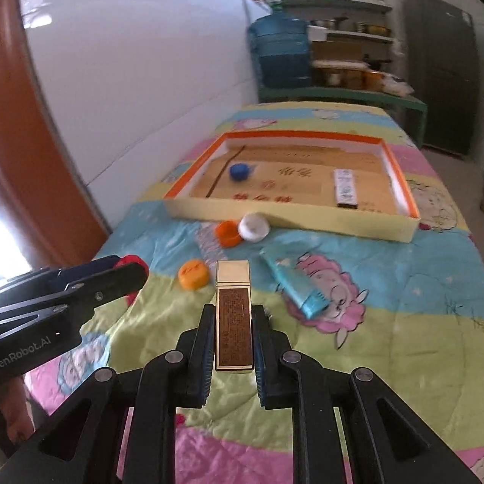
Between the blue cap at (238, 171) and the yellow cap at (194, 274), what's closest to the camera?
the yellow cap
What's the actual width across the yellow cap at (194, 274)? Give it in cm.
3.0 cm
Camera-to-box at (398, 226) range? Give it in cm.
19.6 cm
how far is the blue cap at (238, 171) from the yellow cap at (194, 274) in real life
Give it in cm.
17.5 cm
